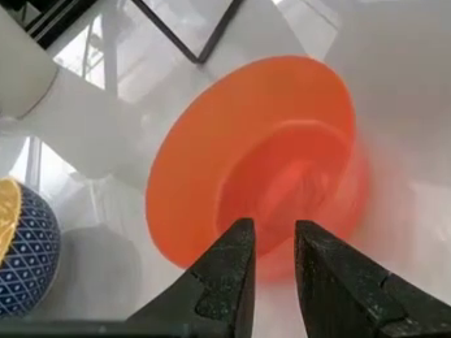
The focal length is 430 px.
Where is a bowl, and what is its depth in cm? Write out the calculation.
Pixel: (261, 160)
Edge pixels: (152, 167), (368, 167)
Size in pixels = 368 - 152 = 216 px
Physical size: about 11.1 cm
Depth = focal length * physical size / size in pixels = 430 * 11.1 / 216 = 22.1 cm
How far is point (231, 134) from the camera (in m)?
0.241
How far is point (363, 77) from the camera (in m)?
0.246
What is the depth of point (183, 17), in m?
0.420
